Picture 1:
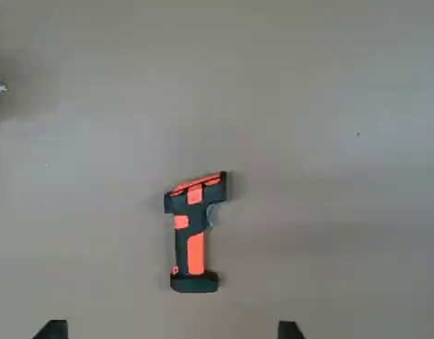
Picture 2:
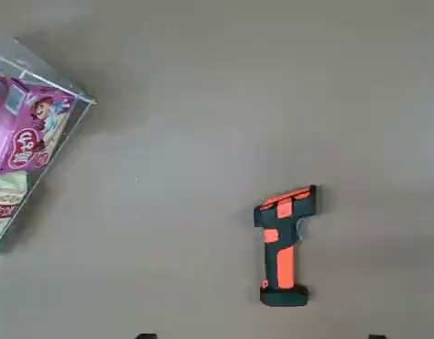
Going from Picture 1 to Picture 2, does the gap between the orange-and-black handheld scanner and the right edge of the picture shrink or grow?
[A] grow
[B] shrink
[B] shrink

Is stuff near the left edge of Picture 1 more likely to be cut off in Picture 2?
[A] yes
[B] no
[B] no

